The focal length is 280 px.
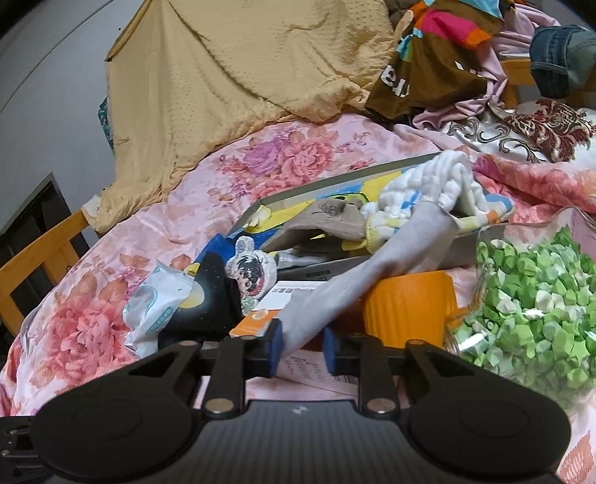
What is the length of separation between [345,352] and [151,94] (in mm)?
1255

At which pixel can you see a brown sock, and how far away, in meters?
(328,220), 0.235 meters

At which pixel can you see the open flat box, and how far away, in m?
(317,190), 0.482 m

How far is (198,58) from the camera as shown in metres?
0.812

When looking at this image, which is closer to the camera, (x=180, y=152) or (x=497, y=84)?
(x=497, y=84)

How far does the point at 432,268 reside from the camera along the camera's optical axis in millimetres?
130

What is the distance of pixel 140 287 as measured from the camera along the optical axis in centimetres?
22.0

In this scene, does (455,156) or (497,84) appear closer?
(455,156)

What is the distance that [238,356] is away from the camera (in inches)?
3.17

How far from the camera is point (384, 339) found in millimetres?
123

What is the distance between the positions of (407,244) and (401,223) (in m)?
0.091

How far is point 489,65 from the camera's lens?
0.366 meters

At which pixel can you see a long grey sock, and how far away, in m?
[376, 268], 0.123 m

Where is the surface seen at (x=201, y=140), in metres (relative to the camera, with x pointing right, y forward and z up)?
(-0.305, 0.756, 0.363)

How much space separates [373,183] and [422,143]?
0.162m

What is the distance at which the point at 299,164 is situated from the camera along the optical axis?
634 millimetres

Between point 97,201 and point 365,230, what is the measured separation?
841 millimetres

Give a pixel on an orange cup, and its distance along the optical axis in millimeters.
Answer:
[409,309], 119 millimeters

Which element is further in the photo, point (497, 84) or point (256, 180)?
point (256, 180)

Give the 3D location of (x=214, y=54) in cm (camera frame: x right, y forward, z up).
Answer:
(-32.6, 79.5, 77.3)

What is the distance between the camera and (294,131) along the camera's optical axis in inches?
27.65
